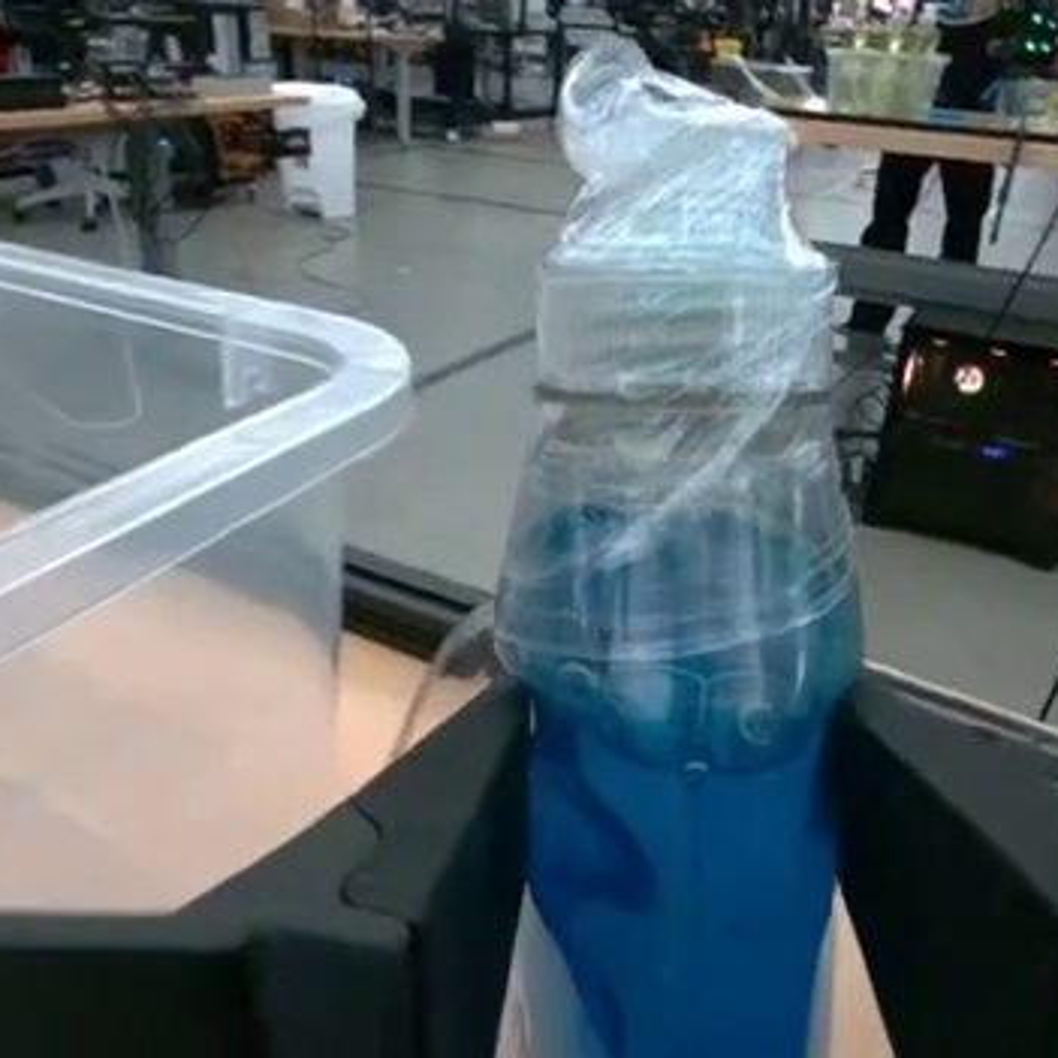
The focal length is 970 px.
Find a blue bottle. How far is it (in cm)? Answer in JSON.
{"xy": [676, 616], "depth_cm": 8.9}
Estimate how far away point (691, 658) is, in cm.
8.9
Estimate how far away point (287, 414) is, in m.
0.145
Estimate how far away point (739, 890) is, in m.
0.094
